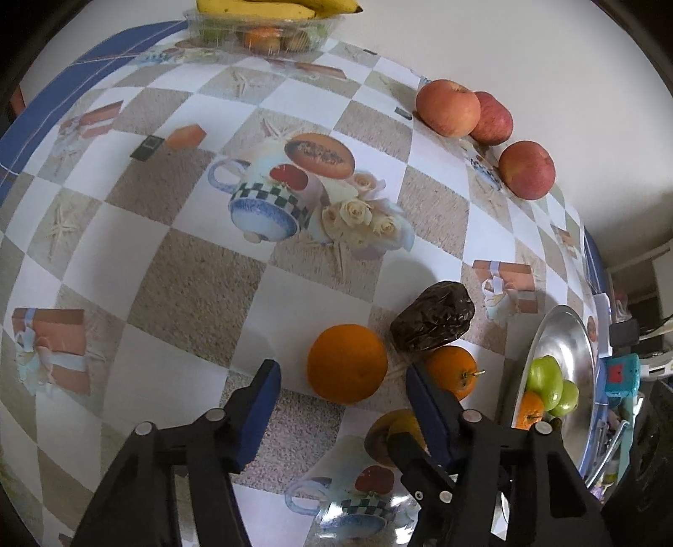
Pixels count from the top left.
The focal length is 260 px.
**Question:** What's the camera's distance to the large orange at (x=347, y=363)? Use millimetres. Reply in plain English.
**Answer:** 110 millimeters, roughly.

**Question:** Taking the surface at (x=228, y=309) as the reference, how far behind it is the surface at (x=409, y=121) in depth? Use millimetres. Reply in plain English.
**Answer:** Just about 87 millimeters.

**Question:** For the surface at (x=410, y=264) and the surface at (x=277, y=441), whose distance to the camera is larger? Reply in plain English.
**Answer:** It's the surface at (x=410, y=264).

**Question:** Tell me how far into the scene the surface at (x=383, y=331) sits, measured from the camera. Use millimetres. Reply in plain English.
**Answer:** It's about 155 millimeters away.

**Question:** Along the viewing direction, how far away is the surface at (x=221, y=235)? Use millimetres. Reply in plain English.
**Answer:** 136 millimeters from the camera.

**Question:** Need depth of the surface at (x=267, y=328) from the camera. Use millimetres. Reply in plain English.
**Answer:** Close to 133 millimeters.

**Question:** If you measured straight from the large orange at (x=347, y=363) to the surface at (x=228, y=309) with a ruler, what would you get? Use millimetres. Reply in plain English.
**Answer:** roughly 69 millimeters

